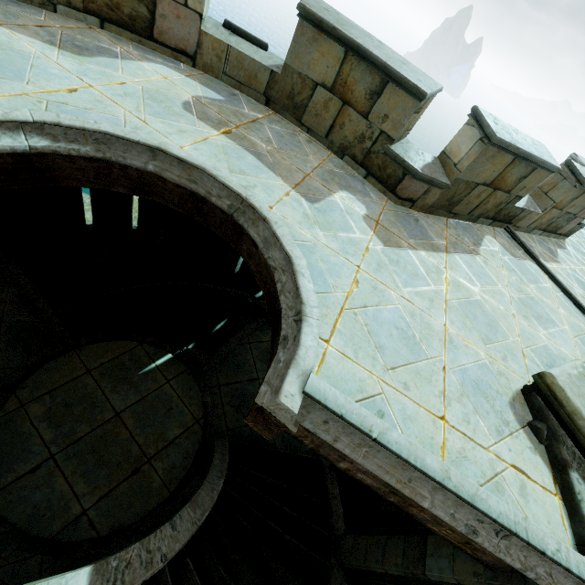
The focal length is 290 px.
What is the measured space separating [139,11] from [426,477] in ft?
21.6

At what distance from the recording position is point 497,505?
218 cm

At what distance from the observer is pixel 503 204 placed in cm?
584

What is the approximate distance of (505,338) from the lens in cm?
385

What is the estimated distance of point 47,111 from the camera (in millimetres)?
2707

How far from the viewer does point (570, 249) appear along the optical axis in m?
8.20

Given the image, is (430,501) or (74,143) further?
(74,143)

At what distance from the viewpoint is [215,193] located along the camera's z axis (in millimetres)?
3297

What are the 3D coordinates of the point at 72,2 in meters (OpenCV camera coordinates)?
(-2.98, -3.93, 3.96)

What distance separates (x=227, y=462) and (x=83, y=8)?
7039 mm

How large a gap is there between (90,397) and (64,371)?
0.70 meters

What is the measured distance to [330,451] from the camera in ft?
7.78

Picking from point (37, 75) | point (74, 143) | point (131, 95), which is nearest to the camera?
point (74, 143)

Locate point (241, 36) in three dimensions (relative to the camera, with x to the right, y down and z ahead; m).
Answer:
(-0.84, -4.23, 4.83)

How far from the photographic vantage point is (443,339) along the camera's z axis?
10.7 feet

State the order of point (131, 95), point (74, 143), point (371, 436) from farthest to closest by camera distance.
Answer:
point (131, 95), point (74, 143), point (371, 436)

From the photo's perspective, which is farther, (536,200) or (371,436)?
(536,200)

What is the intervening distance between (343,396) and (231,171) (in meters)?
2.81

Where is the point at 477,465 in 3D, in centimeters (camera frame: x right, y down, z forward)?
(154, 144, 244)

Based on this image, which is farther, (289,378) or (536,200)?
(536,200)

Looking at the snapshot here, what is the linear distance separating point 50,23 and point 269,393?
17.7ft

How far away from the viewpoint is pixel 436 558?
303cm

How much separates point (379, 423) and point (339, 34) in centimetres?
503
